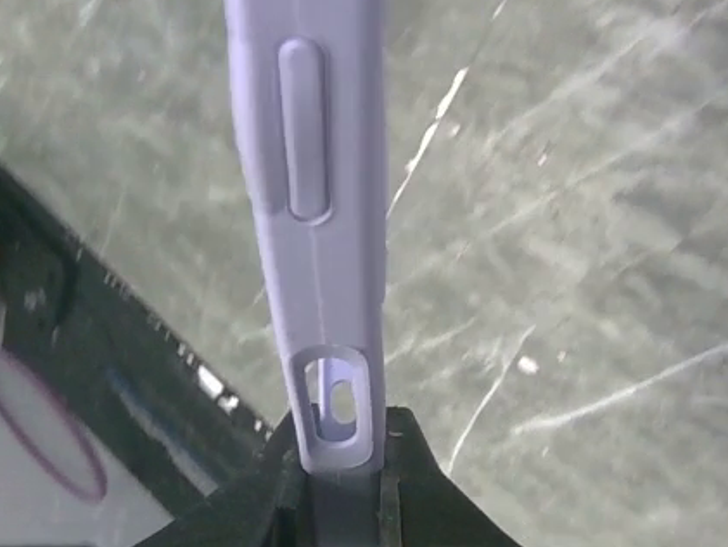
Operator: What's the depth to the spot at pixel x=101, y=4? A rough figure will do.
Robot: 15in
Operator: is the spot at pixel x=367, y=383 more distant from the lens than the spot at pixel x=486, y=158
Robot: no
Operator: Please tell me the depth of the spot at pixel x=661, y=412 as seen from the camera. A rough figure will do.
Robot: 11in
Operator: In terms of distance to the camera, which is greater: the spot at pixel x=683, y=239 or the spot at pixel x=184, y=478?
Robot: the spot at pixel x=184, y=478
